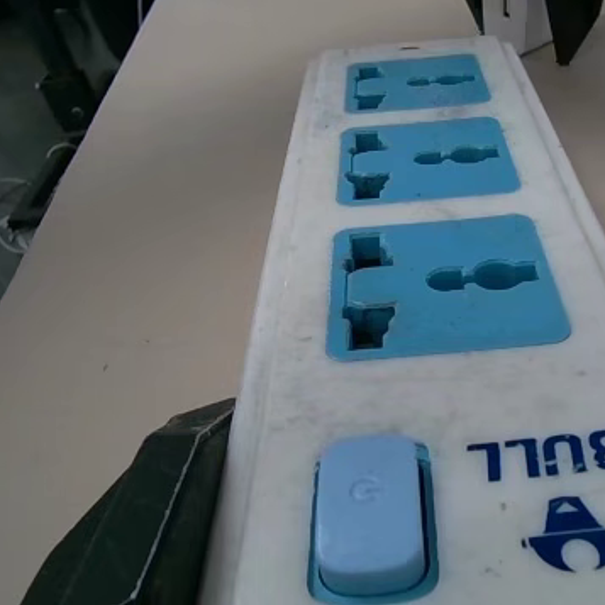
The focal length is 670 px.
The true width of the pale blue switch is 1.0 cm.
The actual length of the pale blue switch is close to 1.6 cm.
